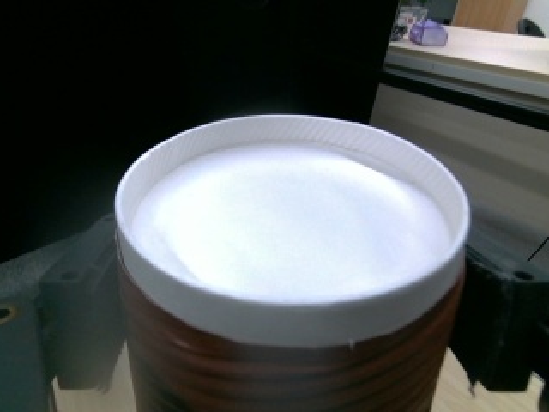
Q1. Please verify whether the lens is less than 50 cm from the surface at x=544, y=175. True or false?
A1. false

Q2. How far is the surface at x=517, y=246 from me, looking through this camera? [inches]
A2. That's 57.6 in.

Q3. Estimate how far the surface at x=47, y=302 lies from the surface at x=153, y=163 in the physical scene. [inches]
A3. Looks like 1.4 in.

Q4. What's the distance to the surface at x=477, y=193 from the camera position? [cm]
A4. That's 150.6 cm.

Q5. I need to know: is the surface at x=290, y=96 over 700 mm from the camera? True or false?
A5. true

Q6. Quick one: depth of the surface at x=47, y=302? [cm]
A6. It's roughly 6.8 cm from the lens.

